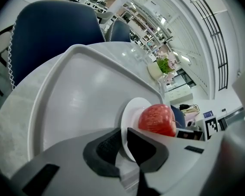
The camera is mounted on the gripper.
Which has the larger depth value, point column 124, row 80 or the apple @ column 158, row 119?
=> Point column 124, row 80.
Which has the larger depth value, the plate @ column 131, row 112 or point column 162, row 86?
=> Point column 162, row 86.
Which has the larger depth value, point column 172, row 91 or point column 151, row 50?
=> Point column 172, row 91.
Which has the larger depth value, point column 128, row 63 or point column 76, row 92?
=> Point column 128, row 63.
quick q: point column 100, row 102 under 5 cm from the cam? Answer yes or no.
=> No.
The plate @ column 131, row 112 to the apple @ column 158, row 119, how far in cm? A rough figure will do.
=> ~6 cm.
